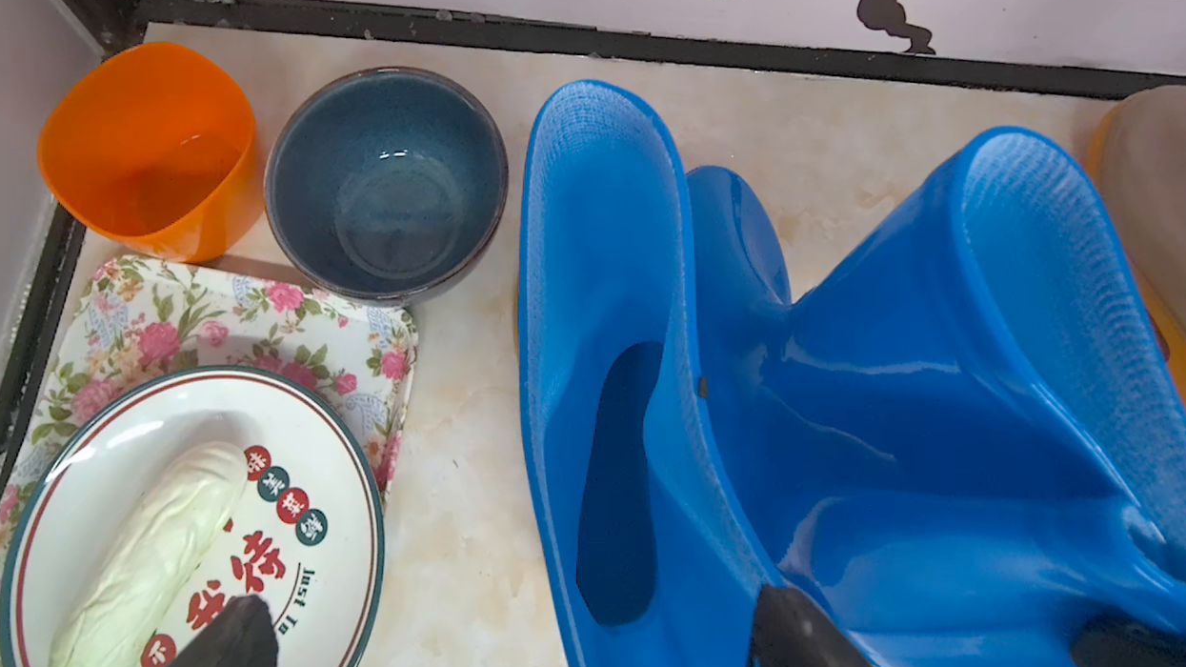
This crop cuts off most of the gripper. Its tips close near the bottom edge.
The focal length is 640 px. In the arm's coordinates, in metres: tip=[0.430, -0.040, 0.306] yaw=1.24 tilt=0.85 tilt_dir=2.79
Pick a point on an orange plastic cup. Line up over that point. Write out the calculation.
Orange plastic cup: pixel (151, 166)
Spot straight below the gripper: (498, 570)
Offset right in the picture ≈ -0.225 m
Offset up in the picture ≈ 0.228 m
Picture right, in the arm's axes = (cos(yaw), sin(yaw)) = (cos(1.24), sin(1.24)) = (0.325, 0.946)
Picture up, in the arm's axes = (-sin(yaw), cos(yaw)) = (-0.946, 0.325)
Move = offset right × picture right + offset up × picture up = -0.225 × (0.325, 0.946) + 0.228 × (-0.946, 0.325) = (-0.289, -0.139) m
Goal = tip + move = (0.430, -0.040) + (-0.289, -0.139) = (0.141, -0.179) m
Length of the move = √((-0.289)² + (-0.139)²) = 0.321 m
Lined up before moving (within 0.02 m)? 0.321 ≥ 0.02, so no
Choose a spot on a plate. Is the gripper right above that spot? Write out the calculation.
Plate: pixel (298, 551)
Spot straight below the gripper: (498, 570)
Offset right in the picture ≈ -0.111 m
Offset up in the picture ≈ 0.010 m
Picture right, in the arm's axes = (cos(yaw), sin(yaw)) = (cos(1.24), sin(1.24)) = (0.325, 0.946)
Picture up, in the arm's axes = (-sin(yaw), cos(yaw)) = (-0.946, 0.325)
Move = offset right × picture right + offset up × picture up = -0.111 × (0.325, 0.946) + 0.010 × (-0.946, 0.325) = (-0.046, -0.102) m
Goal = tip + move = (0.430, -0.040) + (-0.046, -0.102) = (0.384, -0.142) m
Length of the move = √((-0.046)² + (-0.102)²) = 0.112 m
Lined up (within 0.02 m)? 0.112 ≥ 0.02, so no
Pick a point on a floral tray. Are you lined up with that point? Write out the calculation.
Floral tray: pixel (165, 316)
Spot straight below the gripper: (498, 570)
Offset right in the picture ≈ -0.207 m
Offset up in the picture ≈ 0.138 m
Picture right, in the arm's axes = (cos(yaw), sin(yaw)) = (cos(1.24), sin(1.24)) = (0.325, 0.946)
Picture up, in the arm's axes = (-sin(yaw), cos(yaw)) = (-0.946, 0.325)
Move = offset right × picture right + offset up × picture up = -0.207 × (0.325, 0.946) + 0.138 × (-0.946, 0.325) = (-0.198, -0.151) m
Goal = tip + move = (0.430, -0.040) + (-0.198, -0.151) = (0.232, -0.191) m
Length of the move = √((-0.198)² + (-0.151)²) = 0.249 m
Lined up (within 0.02 m)? 0.249 ≥ 0.02, so no
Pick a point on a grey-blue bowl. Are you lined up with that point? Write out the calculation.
Grey-blue bowl: pixel (387, 177)
Spot straight below the gripper: (498, 570)
Offset right in the picture ≈ -0.072 m
Offset up in the picture ≈ 0.222 m
Picture right, in the arm's axes = (cos(yaw), sin(yaw)) = (cos(1.24), sin(1.24)) = (0.325, 0.946)
Picture up, in the arm's axes = (-sin(yaw), cos(yaw)) = (-0.946, 0.325)
Move = offset right × picture right + offset up × picture up = -0.072 × (0.325, 0.946) + 0.222 × (-0.946, 0.325) = (-0.233, 0.004) m
Goal = tip + move = (0.430, -0.040) + (-0.233, 0.004) = (0.197, -0.036) m
Length of the move = √((-0.233)² + 0.004²) = 0.233 m
Lined up (within 0.02 m)? 0.233 ≥ 0.02, so no
